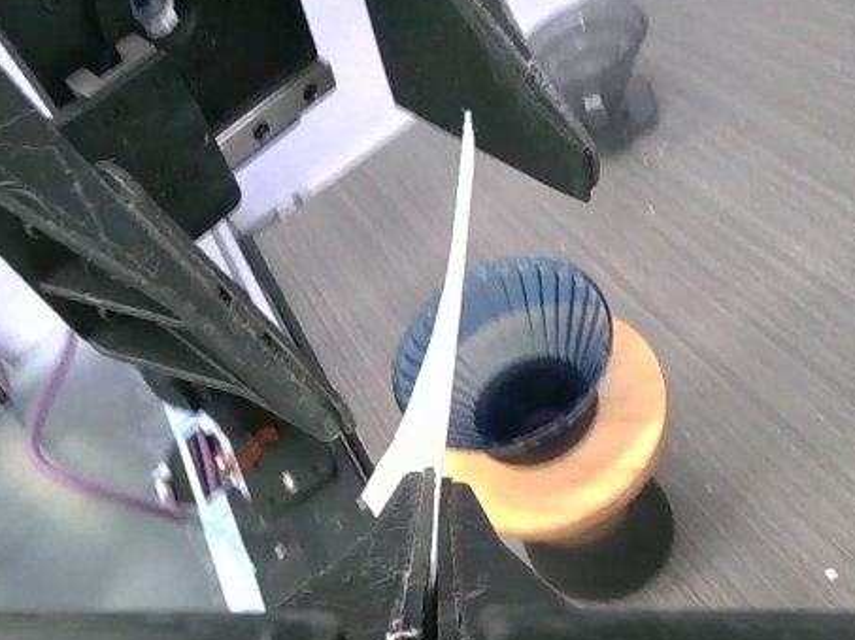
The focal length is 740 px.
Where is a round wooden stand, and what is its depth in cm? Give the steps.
Position in the image: (589, 514)
Edges: (517, 539), (667, 422)
Span in pixels = sqrt((667 - 517)^2 + (539 - 422)^2) = 190 px
Actual span ≈ 8.1 cm
Depth = focal length * actual span / span in pixels = 740 * 8.1 / 190 = 31.5 cm
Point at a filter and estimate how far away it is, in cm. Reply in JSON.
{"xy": [535, 333], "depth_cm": 34.3}
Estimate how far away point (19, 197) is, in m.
0.136
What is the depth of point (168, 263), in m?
0.147
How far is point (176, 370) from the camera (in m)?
0.184
